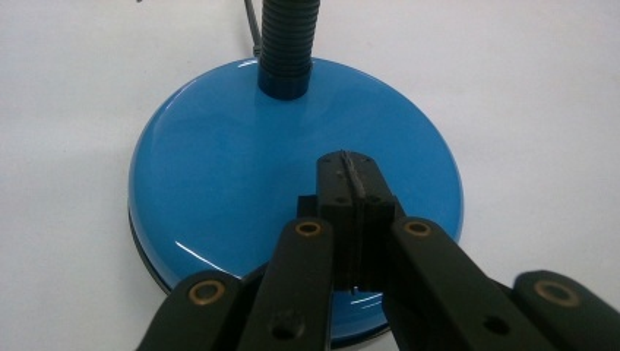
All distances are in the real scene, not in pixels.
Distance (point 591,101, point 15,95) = 35.7 cm.
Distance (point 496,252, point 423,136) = 6.1 cm.
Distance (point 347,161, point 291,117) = 5.0 cm.
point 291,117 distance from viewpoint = 13.9 cm.
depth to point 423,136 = 14.4 cm.
